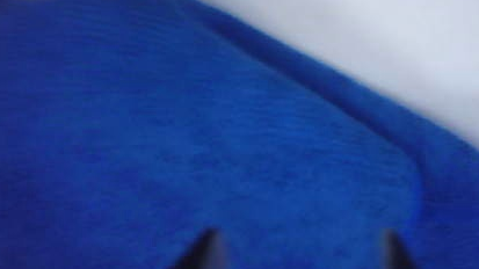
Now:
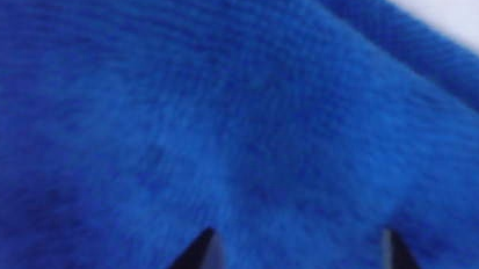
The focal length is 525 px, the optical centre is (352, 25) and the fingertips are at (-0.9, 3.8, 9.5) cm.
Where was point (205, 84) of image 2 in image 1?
[129, 77]
